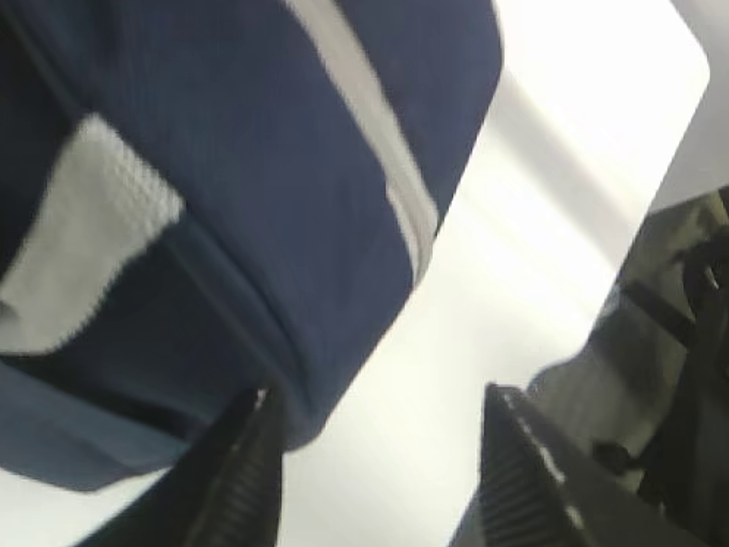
### nearer the camera? point <437, 357> or point <531, 123>
Point <437, 357> is closer.

### nearer the camera? point <371, 449> or point <166, 531>
Point <166, 531> is closer.

### nearer the camera? point <500, 101> or point <415, 392>
Point <415, 392> is closer.

### Can you tell how far point <427, 515> is from the camera?
Close to 0.340 m.

### how far is it point <500, 101> to point <371, 449>
approx 0.217 m

### Give the 3D distance separating point <415, 392> and point <166, 531>.
Estimated: 0.279 m.

